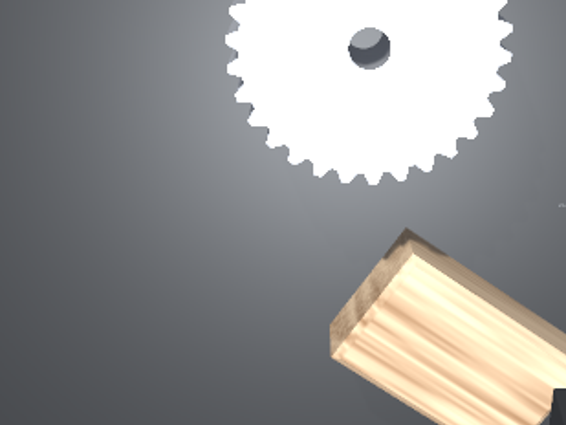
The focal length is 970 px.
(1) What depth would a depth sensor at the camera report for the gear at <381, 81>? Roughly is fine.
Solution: 167 millimeters
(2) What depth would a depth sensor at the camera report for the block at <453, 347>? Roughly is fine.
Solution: 188 millimeters
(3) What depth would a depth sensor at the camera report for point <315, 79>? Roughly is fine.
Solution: 167 millimeters
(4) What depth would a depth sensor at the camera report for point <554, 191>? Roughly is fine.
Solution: 194 millimeters
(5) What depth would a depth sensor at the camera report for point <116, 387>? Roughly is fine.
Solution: 212 millimeters
